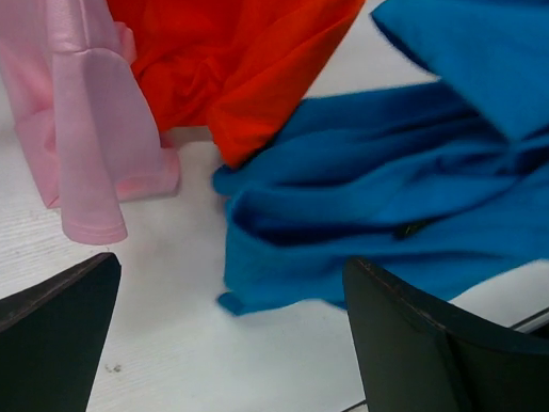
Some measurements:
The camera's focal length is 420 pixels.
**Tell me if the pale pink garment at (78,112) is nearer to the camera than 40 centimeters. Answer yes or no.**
yes

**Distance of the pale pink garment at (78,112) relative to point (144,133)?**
Around 9.3 centimeters.

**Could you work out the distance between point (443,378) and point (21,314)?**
Roughly 8.6 centimeters in a straight line.

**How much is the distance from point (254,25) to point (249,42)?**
About 2.1 centimeters, straight-line.

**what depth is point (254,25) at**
Around 39.2 centimeters.

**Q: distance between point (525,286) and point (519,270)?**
Roughly 2.4 centimeters in a straight line.

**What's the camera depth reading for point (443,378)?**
Maybe 7.6 centimeters.

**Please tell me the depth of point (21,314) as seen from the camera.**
Looks like 8.5 centimeters.

